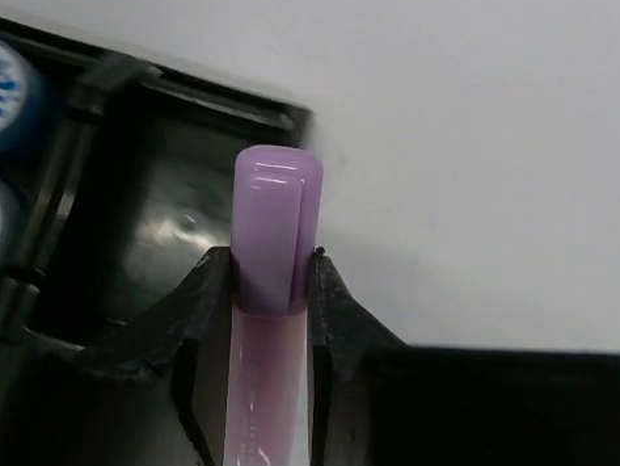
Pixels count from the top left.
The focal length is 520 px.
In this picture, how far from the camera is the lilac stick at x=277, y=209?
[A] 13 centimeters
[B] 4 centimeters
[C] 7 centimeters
[A] 13 centimeters
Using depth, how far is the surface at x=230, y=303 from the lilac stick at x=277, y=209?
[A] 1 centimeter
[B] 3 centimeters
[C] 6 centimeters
[B] 3 centimeters
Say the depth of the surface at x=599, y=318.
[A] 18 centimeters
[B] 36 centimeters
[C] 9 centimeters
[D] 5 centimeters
[B] 36 centimeters
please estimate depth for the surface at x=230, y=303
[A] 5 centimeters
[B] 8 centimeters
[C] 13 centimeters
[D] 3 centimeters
[C] 13 centimeters
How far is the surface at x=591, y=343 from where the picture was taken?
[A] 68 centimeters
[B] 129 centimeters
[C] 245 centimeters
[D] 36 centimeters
[D] 36 centimeters
